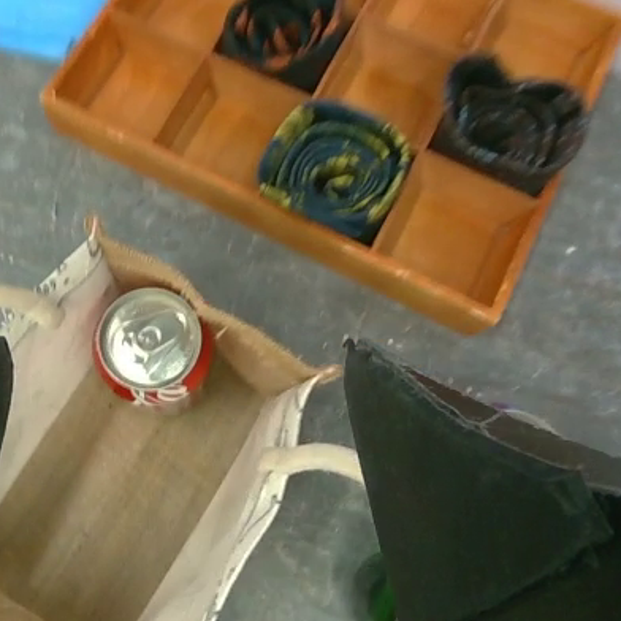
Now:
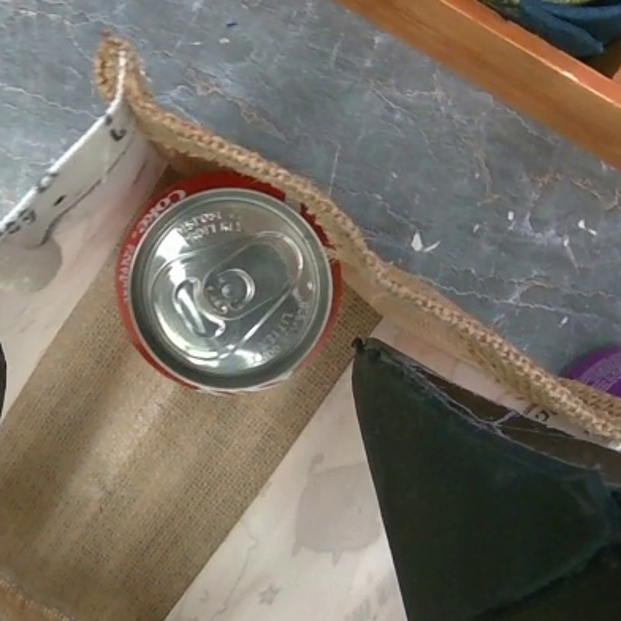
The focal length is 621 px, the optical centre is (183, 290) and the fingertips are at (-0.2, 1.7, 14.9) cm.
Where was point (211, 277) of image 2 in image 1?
[140, 332]
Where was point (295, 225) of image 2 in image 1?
[181, 306]
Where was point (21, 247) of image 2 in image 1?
[48, 302]
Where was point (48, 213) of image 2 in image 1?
[61, 288]
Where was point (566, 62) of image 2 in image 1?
[345, 241]
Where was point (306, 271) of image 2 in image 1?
[188, 329]
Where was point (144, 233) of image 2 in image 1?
[107, 313]
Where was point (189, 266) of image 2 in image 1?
[129, 328]
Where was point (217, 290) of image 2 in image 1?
[143, 339]
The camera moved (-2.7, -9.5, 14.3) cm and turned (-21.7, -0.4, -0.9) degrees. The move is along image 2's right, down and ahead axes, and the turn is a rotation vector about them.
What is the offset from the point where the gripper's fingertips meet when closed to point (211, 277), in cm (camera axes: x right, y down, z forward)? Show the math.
Match in image 1: (140, 332)
Lens distortion: small
Corrected for the turn = (140, 332) rotated by (21.7, 0.4, 0.9) degrees = (144, 90)
Shift in y = 90 - 277 = -187 px
Pixels from centre = 90 - 290 = -200 px
Depth = (focal length * move down - pixels from centre * move ahead) / shift = (621 * (-9.5) - (-200) * 14.3) / (-187) = (-5899.5 - (-2860)) / (-187) = -3039.5 / (-187) = 16.3 cm
Right of the camera = (x - centre x) * depth / focal length = (211 - 183) * 16.3 / 621 = 0.7 cm
Down from the camera = (y - centre y) * depth / focal length = (277 - 290) * 16.3 / 621 = -0.3 cm
From the fingertips = (right, down, depth) - fingertips = (0.7, -0.3, 16.3) - (-0.2, 1.7, 14.9) = (0.9, -2.0, 1.4) cm
Would the fingertips close on that exact spot? no
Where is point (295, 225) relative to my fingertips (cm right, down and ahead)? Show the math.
Match in image 1: (181, 306)
Lens distortion: small
Corrected for the turn = (181, 306) rotated by (21.7, 0.4, 0.9) degrees = (187, 61)
Shift in y = 61 - 225 = -164 px
Pixels from centre = 61 - 290 = -229 px
Depth = (focal length * move down - pixels from centre * move ahead) / shift = (621 * (-9.5) - (-229) * 14.3) / (-164) = (-5899.5 - (-3274.7)) / (-164) = -2624.8 / (-164) = 16.0 cm
Right of the camera = (x - centre x) * depth / focal length = (295 - 183) * 16.0 / 621 = 2.9 cm
Down from the camera = (y - centre y) * depth / focal length = (225 - 290) * 16.0 / 621 = -1.7 cm
From the fingertips = (right, down, depth) - fingertips = (2.9, -1.7, 16.0) - (-0.2, 1.7, 14.9) = (3.1, -3.4, 1.1) cm
Would the fingertips close on that exact spot? no
